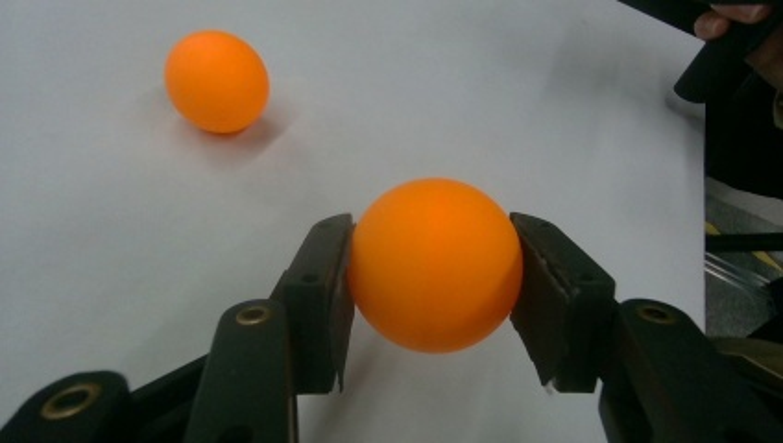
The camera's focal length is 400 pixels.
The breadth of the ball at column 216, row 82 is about 38 mm.
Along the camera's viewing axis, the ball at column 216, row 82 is 151 mm out.
